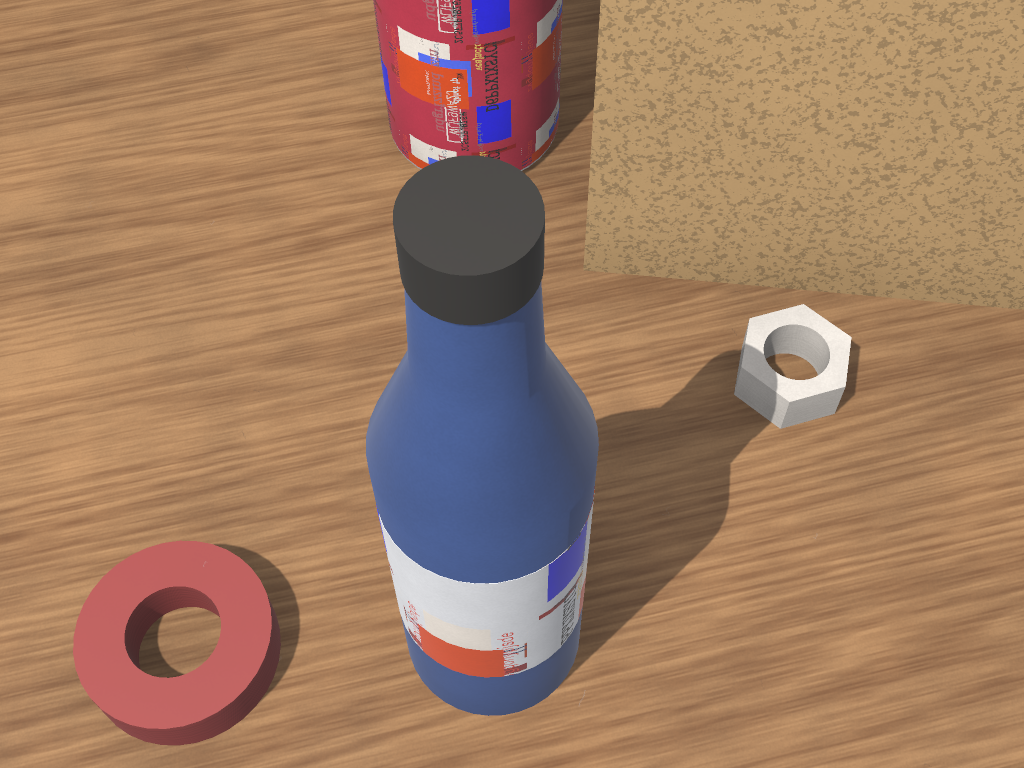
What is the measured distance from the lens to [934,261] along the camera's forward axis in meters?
0.504

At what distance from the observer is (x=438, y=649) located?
0.397 meters

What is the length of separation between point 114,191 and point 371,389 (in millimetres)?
152

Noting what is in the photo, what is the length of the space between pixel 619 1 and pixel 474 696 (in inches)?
8.90

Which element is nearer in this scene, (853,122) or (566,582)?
(566,582)

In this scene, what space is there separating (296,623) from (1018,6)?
308 mm

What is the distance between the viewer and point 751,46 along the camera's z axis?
0.421 metres

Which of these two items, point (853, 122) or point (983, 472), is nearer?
point (853, 122)

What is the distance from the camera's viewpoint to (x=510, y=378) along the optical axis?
28.6cm

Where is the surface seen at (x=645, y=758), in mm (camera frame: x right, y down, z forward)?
(44, 123, 433)

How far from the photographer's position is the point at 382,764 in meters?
0.432

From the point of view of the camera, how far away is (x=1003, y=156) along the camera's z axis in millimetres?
451

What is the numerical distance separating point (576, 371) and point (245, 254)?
0.481 feet

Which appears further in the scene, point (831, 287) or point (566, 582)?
point (831, 287)

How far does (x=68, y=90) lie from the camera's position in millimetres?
589

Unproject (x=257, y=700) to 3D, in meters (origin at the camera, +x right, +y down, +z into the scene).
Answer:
(-0.086, 0.106, 0.441)

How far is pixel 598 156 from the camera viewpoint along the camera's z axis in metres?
0.475
